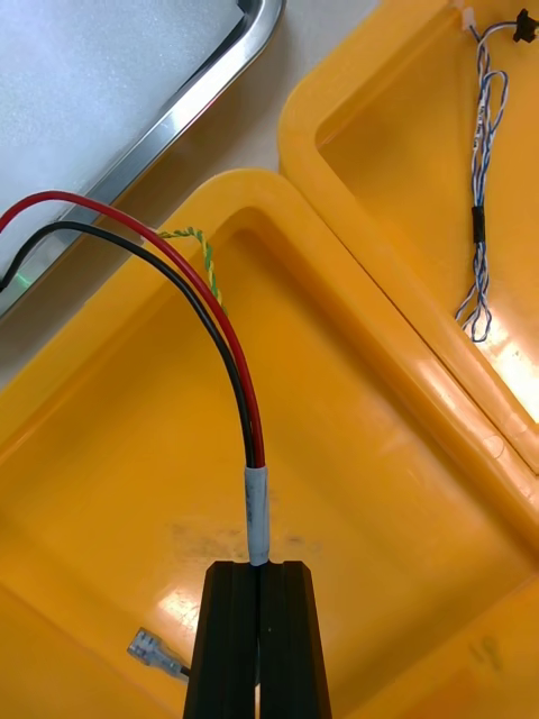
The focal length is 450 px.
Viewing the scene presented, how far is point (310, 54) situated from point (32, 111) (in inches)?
5.55

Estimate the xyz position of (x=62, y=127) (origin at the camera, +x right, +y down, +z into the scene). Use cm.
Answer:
(-9.8, -11.5, 21.7)

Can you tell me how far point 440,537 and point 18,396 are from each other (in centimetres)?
26.2

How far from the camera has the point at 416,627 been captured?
30.1 centimetres

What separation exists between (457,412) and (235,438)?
0.12 metres

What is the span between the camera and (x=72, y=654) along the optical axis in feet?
0.94

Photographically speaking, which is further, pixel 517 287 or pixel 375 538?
pixel 375 538

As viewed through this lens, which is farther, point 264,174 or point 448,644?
point 448,644

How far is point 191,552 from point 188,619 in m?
0.05

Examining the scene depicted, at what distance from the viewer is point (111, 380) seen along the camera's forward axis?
9.90 inches

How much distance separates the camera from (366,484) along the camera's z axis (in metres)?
0.28

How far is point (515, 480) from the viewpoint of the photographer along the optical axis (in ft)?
0.68

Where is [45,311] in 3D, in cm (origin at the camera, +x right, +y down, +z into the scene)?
(-11.7, -2.6, 24.2)

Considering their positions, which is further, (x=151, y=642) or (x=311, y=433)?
(x=151, y=642)

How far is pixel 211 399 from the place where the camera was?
0.844 feet

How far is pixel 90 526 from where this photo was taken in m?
0.27

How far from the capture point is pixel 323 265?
0.586ft
